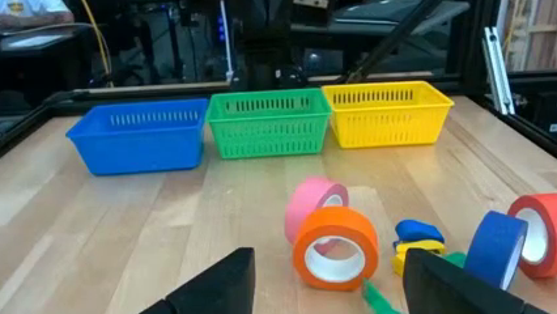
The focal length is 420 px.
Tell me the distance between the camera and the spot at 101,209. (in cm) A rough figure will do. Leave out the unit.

44

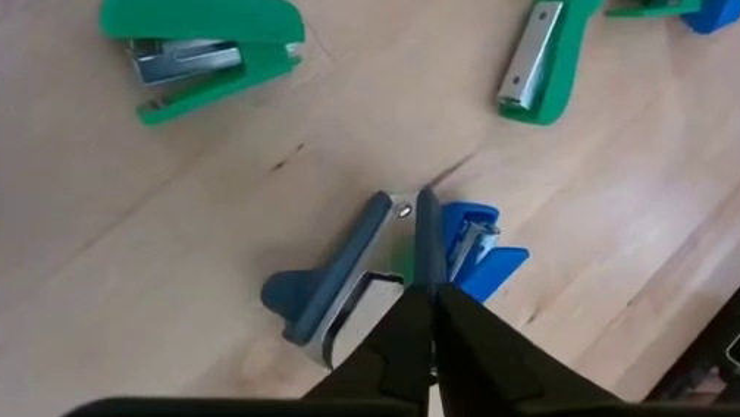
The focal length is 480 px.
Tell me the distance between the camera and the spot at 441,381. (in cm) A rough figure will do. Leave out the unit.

9

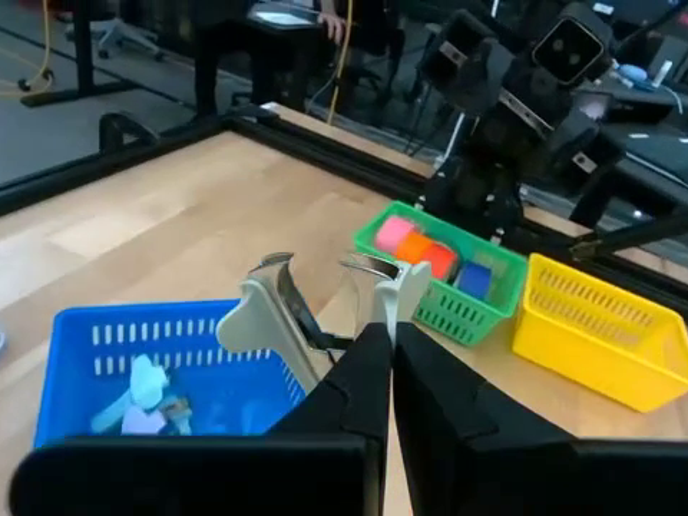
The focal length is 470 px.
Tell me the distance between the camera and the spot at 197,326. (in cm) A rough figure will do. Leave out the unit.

30

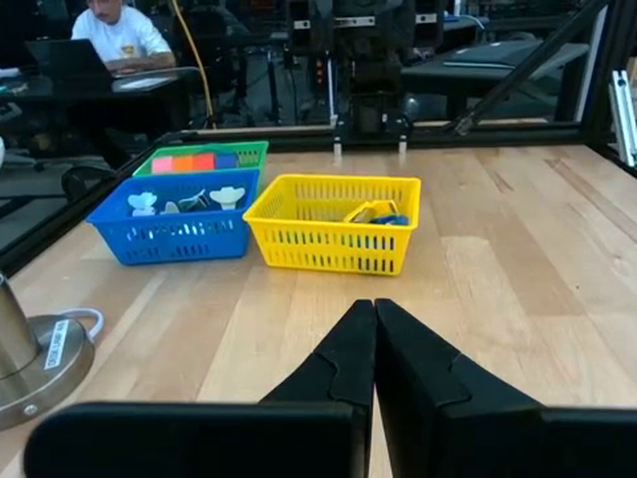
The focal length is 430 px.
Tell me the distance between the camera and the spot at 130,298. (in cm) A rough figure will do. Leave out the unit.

38

